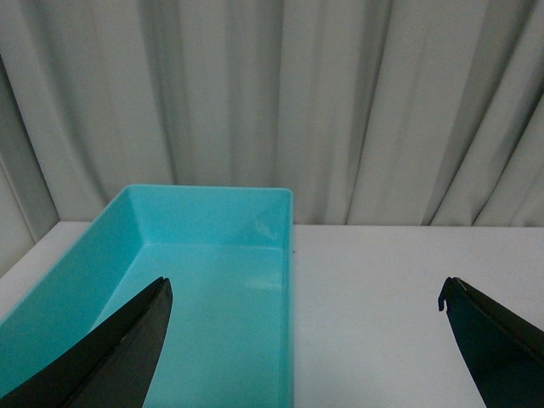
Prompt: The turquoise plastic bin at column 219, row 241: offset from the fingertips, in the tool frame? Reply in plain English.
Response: You'd move 88 mm left, 237 mm down and 352 mm forward.

